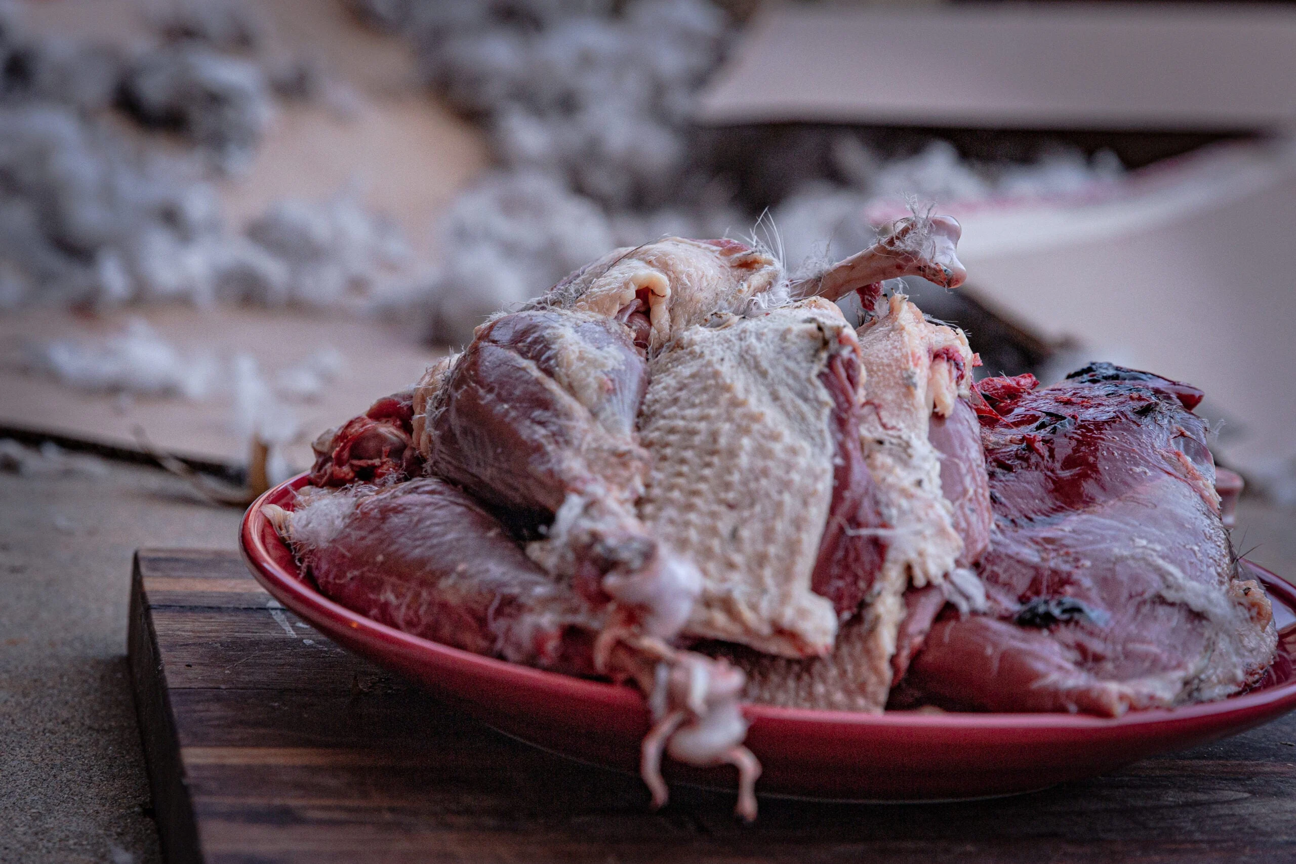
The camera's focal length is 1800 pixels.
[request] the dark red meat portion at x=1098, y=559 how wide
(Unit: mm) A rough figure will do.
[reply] about 83 millimetres
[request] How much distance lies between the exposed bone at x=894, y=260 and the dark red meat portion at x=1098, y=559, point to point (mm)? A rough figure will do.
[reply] about 94 millimetres
